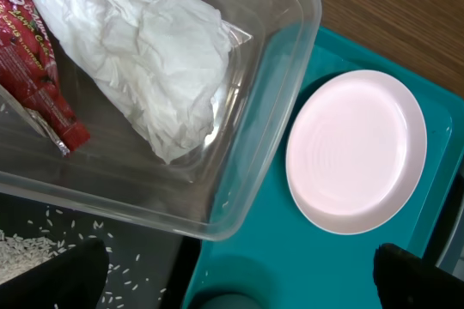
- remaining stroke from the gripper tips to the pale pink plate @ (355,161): 0.23 meters
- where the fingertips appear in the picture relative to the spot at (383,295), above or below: above
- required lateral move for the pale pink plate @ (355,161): right
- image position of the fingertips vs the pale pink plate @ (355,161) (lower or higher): lower
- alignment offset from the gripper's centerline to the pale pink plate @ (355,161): right: 0.14 meters / down: 0.08 meters
